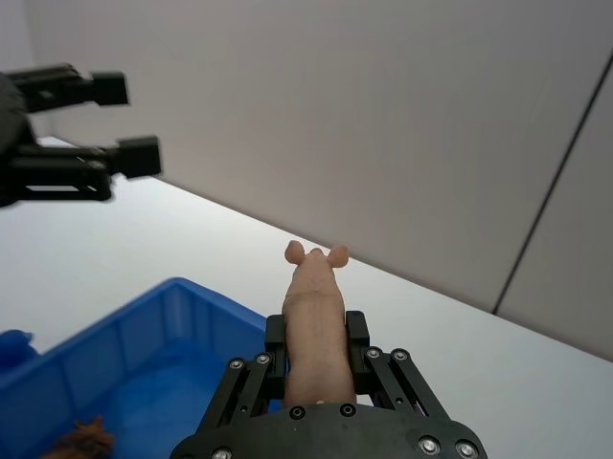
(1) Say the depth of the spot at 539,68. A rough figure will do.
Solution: 0.36 metres
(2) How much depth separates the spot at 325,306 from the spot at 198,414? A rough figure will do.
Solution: 0.16 metres
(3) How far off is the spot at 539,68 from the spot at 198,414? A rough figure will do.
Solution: 0.45 metres
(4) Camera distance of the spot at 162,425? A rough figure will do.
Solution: 0.30 metres
